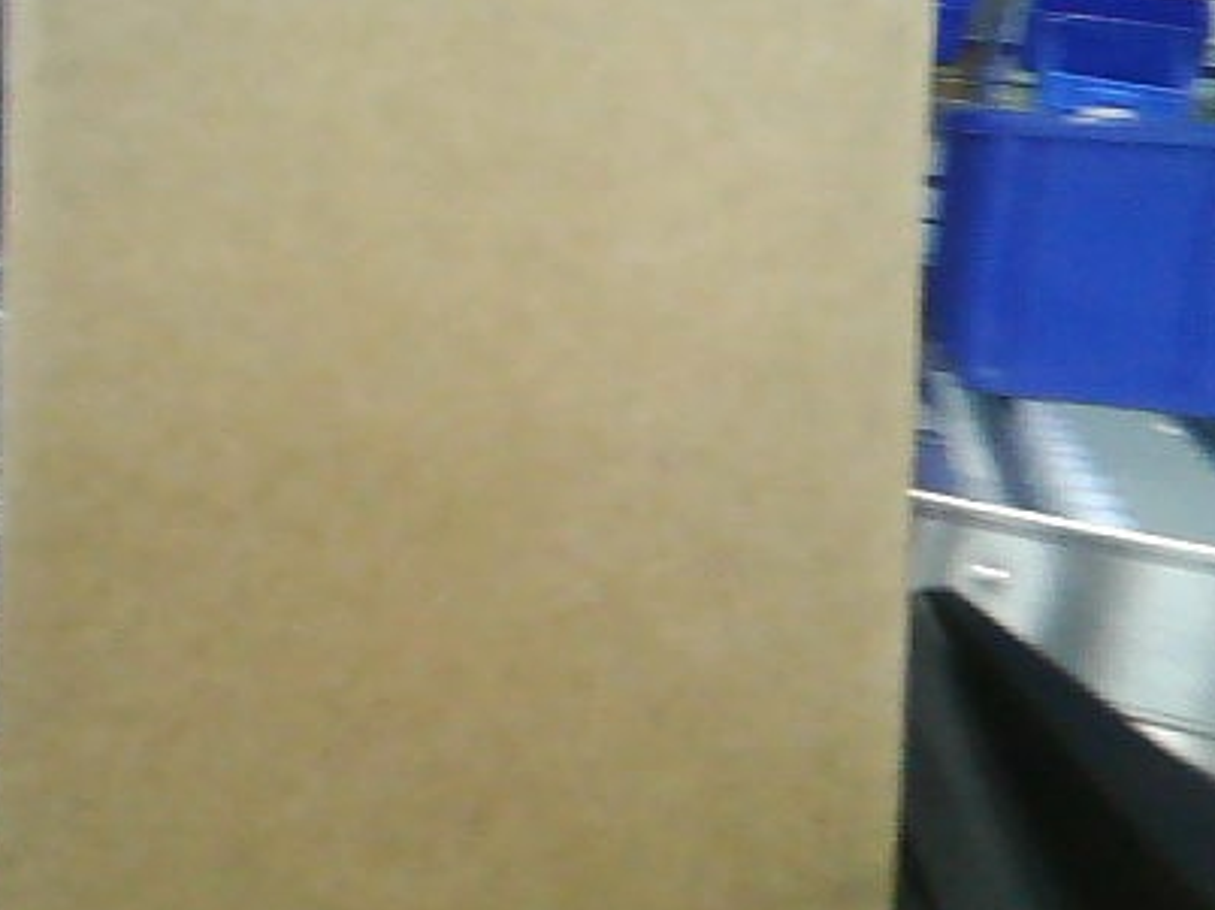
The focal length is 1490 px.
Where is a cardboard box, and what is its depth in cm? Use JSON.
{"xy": [479, 309], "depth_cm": 7.1}
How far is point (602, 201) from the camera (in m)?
0.070
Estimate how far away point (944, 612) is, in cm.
10.1
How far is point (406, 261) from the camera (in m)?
0.071
